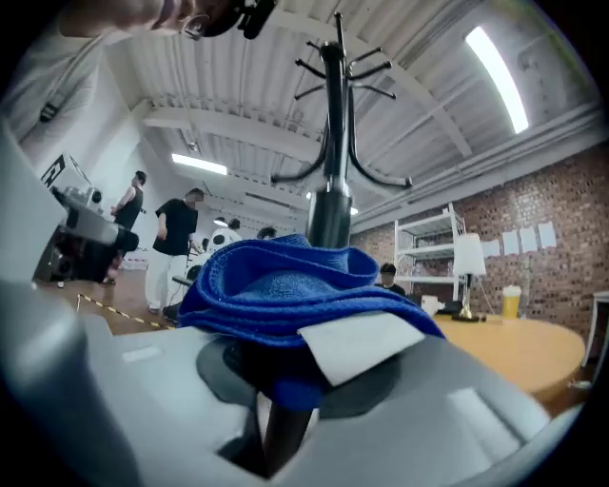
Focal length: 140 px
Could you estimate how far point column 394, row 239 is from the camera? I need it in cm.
I'd say 267.9 centimetres.
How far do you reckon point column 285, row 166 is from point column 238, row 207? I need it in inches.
I'd say 118.9 inches.
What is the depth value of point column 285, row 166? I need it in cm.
Looks like 275.1 centimetres.
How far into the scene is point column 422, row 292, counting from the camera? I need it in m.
It's about 1.816 metres away.
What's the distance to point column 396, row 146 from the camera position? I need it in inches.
Estimated at 67.0 inches.
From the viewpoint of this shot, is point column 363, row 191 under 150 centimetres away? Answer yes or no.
No.
